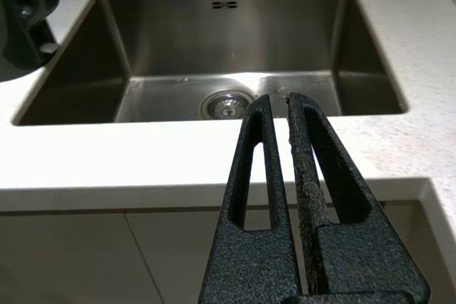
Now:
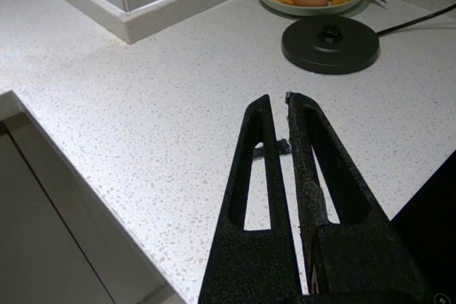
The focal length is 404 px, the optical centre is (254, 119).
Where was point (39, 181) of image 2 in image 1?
hidden
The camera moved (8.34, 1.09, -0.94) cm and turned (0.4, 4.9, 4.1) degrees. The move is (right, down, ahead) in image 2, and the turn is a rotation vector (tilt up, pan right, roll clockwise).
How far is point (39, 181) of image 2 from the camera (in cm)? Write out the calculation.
In image 1: hidden, so can't triangulate
Estimated depth ~ 64.6 cm
